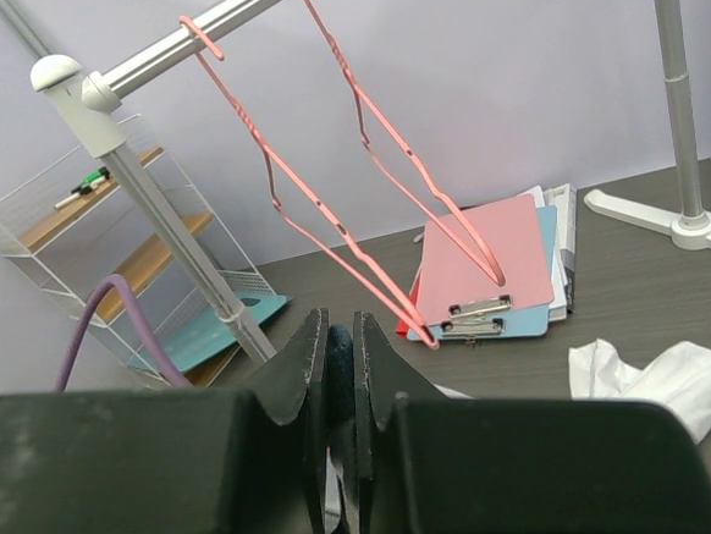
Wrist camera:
Prompt: Where along the depth axis is point (304, 291), counting from the camera?
Response: 42.4 inches.

Prompt: Please compute the straight-line distance between point (197, 133) and point (611, 54).
Response: 32.3 inches.

Prompt: Give the depth of point (287, 44) relative to the camera.
Response: 34.5 inches.

Prompt: For this image, determine the depth of point (292, 471).
Response: 2.5 inches.

Prompt: Please determine how far apart point (456, 76) and point (567, 111) are.
Response: 8.0 inches.

Prompt: Find the distance between point (567, 111) and the camera.
Response: 32.7 inches.

